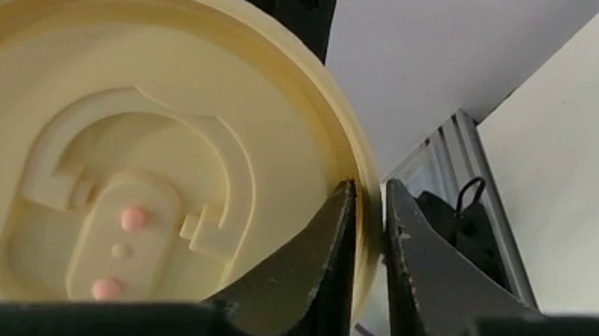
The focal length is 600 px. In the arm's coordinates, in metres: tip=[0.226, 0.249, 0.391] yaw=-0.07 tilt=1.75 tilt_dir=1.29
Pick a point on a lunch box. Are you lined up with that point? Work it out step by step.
Lunch box: pixel (125, 63)
Spot straight below the gripper: (368, 186)
Offset right in the image ≈ -0.015 m
Offset up in the image ≈ 0.007 m
Image right, in the arm's axes = (cos(yaw), sin(yaw)) = (cos(-0.07), sin(-0.07)) = (0.998, -0.070)
Image up, in the arm's axes = (-sin(yaw), cos(yaw)) = (0.070, 0.998)
Move = offset right × image right + offset up × image up = -0.015 × (0.998, -0.070) + 0.007 × (0.070, 0.998) = (-0.014, 0.008) m
New position = tip + move = (0.226, 0.249) + (-0.014, 0.008) = (0.212, 0.257) m
Distance to move = √((-0.014)² + 0.008²) = 0.016 m
Lined up (within 0.02 m)? 0.016 < 0.02, so yes
